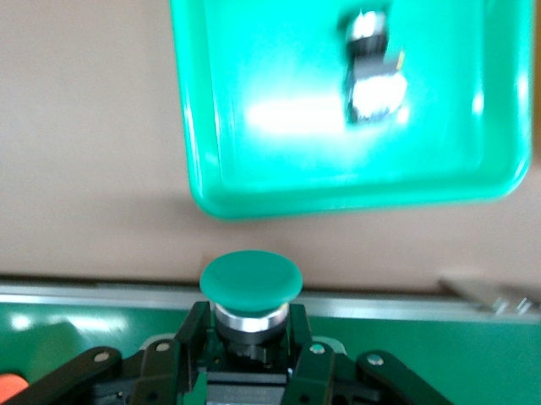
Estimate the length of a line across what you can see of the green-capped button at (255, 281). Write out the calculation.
Actual span ≈ 3.9 cm
Endpoints: (200, 281), (302, 281)
Apparent span = 302 - 200 = 102 px
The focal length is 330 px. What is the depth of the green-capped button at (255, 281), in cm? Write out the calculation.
Depth = focal length * actual span / apparent span = 330 * 3.9 / 102 = 12.6 cm
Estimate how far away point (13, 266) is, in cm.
28.9
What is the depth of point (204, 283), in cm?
12.4
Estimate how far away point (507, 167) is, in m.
0.24
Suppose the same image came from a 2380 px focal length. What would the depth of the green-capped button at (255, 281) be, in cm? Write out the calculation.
Depth = focal length * actual span / apparent span = 2380 * 3.9 / 102 = 91.0 cm
